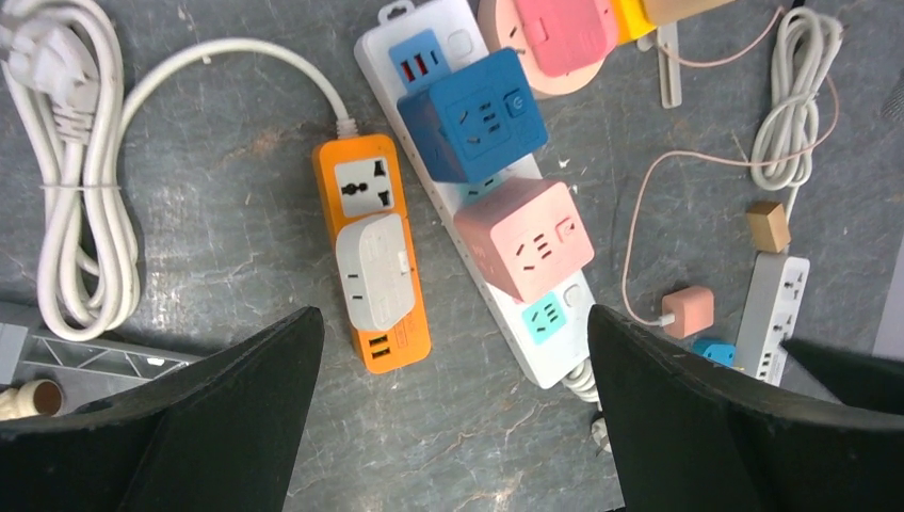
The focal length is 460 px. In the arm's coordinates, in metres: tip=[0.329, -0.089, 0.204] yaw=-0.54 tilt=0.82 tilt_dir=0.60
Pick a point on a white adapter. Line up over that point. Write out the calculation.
White adapter: pixel (371, 253)
Spot straight below the gripper: (369, 261)
Error right in the picture ≈ 0.002 m
Error up in the picture ≈ 0.004 m
Picture right, in the arm's axes = (cos(yaw), sin(yaw)) = (cos(-0.54), sin(-0.54)) = (0.858, -0.514)
Picture up, in the arm's axes = (-sin(yaw), cos(yaw)) = (0.514, 0.858)
Move = error right × picture right + error up × picture up = 0.002 × (0.858, -0.514) + 0.004 × (0.514, 0.858) = (0.004, 0.002) m
Target = tip + move = (0.329, -0.089) + (0.004, 0.002) = (0.333, -0.087) m
Length of the move = √(0.004² + 0.002²) = 0.004 m
Lined up before the move (within 0.02 m)? 0.004 < 0.02, so yes
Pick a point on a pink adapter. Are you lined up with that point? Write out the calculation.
Pink adapter: pixel (522, 232)
Spot straight below the gripper: (369, 261)
Error right in the picture ≈ 0.091 m
Error up in the picture ≈ 0.013 m
Picture right, in the arm's axes = (cos(yaw), sin(yaw)) = (cos(-0.54), sin(-0.54)) = (0.858, -0.514)
Picture up, in the arm's axes = (-sin(yaw), cos(yaw)) = (0.514, 0.858)
Move = error right × picture right + error up × picture up = 0.091 × (0.858, -0.514) + 0.013 × (0.514, 0.858) = (0.085, -0.036) m
Target = tip + move = (0.329, -0.089) + (0.085, -0.036) = (0.414, -0.125) m
Length of the move = √(0.085² + (-0.036)²) = 0.092 m
Lined up (within 0.02 m)? 0.092 ≥ 0.02, so no
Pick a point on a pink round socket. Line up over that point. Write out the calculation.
Pink round socket: pixel (503, 34)
Spot straight below the gripper: (369, 261)
Error right in the picture ≈ 0.107 m
Error up in the picture ≈ 0.142 m
Picture right, in the arm's axes = (cos(yaw), sin(yaw)) = (cos(-0.54), sin(-0.54)) = (0.858, -0.514)
Picture up, in the arm's axes = (-sin(yaw), cos(yaw)) = (0.514, 0.858)
Move = error right × picture right + error up × picture up = 0.107 × (0.858, -0.514) + 0.142 × (0.514, 0.858) = (0.165, 0.067) m
Target = tip + move = (0.329, -0.089) + (0.165, 0.067) = (0.494, -0.022) m
Length of the move = √(0.165² + 0.067²) = 0.178 m
Lined up before the move (within 0.02 m)? 0.178 ≥ 0.02, so no
